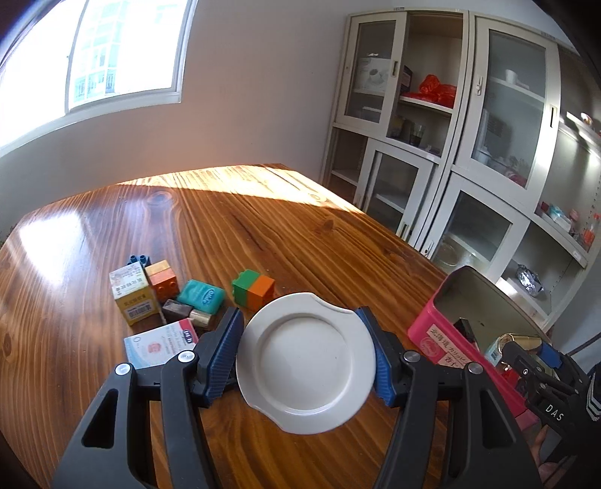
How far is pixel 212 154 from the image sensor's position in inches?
43.80

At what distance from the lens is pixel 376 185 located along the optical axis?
4.159ft

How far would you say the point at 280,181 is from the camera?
638 millimetres

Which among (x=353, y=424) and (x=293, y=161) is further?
(x=293, y=161)

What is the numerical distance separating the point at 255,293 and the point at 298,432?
0.179 meters

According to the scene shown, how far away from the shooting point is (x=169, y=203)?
17.67 inches

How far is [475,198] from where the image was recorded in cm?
76.1

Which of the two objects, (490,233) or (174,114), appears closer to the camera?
(490,233)

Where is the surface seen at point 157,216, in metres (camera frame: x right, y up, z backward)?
(-0.279, 0.070, -0.400)

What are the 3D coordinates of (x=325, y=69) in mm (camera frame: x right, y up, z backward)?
(178, 1150, -1123)

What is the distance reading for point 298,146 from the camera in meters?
1.365

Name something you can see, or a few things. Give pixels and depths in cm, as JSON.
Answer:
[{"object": "table", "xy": [263, 233], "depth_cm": 40.1}]

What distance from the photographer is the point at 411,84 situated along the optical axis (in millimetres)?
1114

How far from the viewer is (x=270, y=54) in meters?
0.926

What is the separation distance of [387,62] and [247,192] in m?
1.257

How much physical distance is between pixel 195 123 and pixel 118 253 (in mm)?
965

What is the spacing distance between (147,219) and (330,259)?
0.357m

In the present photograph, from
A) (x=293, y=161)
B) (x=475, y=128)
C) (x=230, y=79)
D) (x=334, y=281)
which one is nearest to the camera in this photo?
(x=334, y=281)
